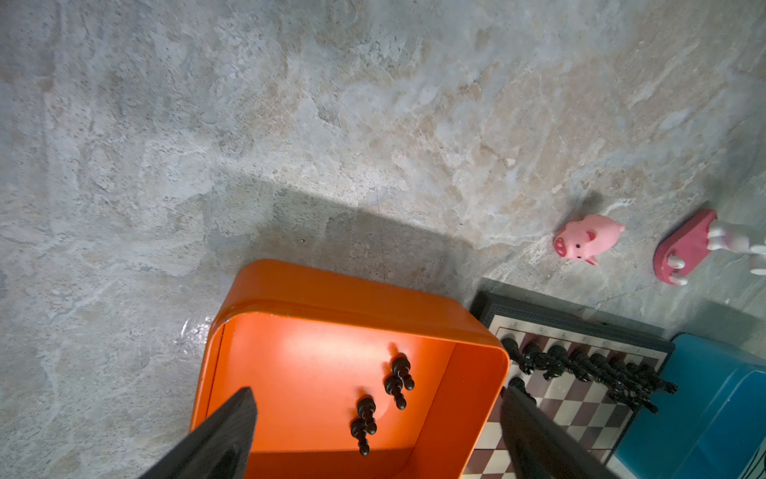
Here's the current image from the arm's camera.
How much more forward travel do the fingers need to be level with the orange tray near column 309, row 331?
8.7 cm
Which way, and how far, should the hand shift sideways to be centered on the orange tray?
Left: 4.7 cm
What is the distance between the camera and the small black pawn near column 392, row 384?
22.0 cm
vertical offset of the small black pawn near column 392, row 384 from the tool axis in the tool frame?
Down: 10.5 cm
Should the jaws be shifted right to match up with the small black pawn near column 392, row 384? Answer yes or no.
Yes
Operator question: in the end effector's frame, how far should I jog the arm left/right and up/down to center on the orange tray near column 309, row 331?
Left: 4.7 cm, down: 5.0 cm
